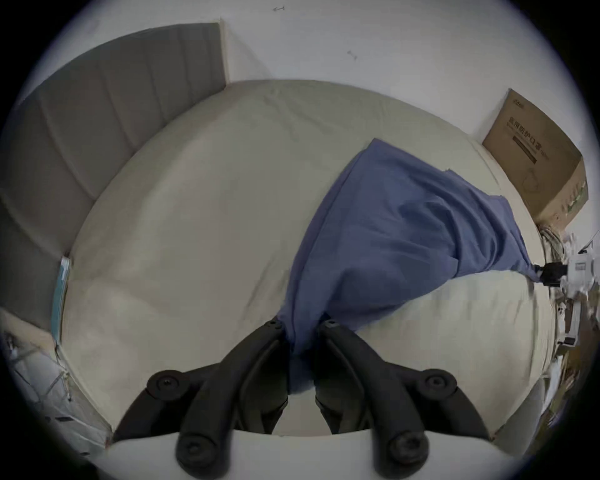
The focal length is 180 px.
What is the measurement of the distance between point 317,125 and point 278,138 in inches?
3.63

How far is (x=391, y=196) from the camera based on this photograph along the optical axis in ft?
0.651

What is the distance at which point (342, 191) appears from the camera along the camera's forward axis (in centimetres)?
19.7

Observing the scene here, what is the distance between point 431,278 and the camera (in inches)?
5.63

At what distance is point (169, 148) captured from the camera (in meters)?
0.247

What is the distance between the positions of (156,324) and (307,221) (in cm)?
18.1

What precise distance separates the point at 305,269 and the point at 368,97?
2.185 feet

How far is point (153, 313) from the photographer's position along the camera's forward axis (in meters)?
0.120

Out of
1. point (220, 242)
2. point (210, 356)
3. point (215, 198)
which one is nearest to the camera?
point (210, 356)

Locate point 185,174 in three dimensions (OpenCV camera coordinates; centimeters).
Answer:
(-16.5, -9.5, 20.9)

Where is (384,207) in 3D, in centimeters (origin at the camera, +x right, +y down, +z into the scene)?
(9.7, -3.8, 18.8)

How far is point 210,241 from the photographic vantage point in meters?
0.161

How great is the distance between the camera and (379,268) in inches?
5.75

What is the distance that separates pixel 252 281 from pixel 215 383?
0.103m

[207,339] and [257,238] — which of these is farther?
[257,238]

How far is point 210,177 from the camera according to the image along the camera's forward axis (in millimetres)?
206

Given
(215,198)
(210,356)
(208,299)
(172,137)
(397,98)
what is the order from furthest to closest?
(397,98), (172,137), (215,198), (208,299), (210,356)

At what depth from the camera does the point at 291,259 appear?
0.158 m

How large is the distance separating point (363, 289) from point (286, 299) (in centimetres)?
6.4

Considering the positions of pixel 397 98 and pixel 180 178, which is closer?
pixel 180 178

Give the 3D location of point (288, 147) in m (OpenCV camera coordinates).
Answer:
(-0.017, -0.140, 0.243)

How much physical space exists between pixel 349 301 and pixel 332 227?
2.86 inches

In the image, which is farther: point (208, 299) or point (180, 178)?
point (180, 178)
